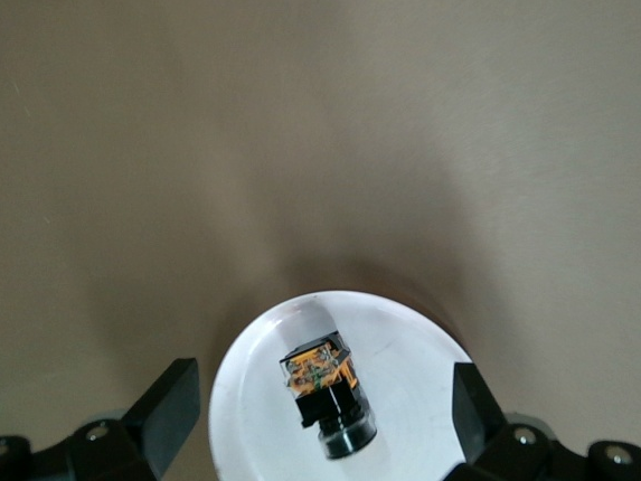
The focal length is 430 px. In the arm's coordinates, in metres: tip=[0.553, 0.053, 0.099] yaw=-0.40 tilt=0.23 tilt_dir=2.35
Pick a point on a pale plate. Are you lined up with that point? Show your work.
Pale plate: at (404, 352)
Spot straight below the gripper: (376, 305)
Offset right in the picture ≈ 0.017 m
Offset up in the picture ≈ -0.031 m
Picture right, in the arm's axes = (cos(yaw), sin(yaw)) = (cos(-0.40), sin(-0.40)) = (0.921, -0.389)
Picture up, in the arm's axes = (-sin(yaw), cos(yaw)) = (0.389, 0.921)
Move = offset right × picture right + offset up × picture up = 0.017 × (0.921, -0.389) + (-0.031) × (0.389, 0.921) = (0.004, -0.035) m
New position = tip + move = (0.553, 0.053) + (0.004, -0.035) = (0.557, 0.018) m
Distance to move = √(0.004² + (-0.035)²) = 0.035 m
Lined up (within 0.02 m)? 0.035 ≥ 0.02, so no
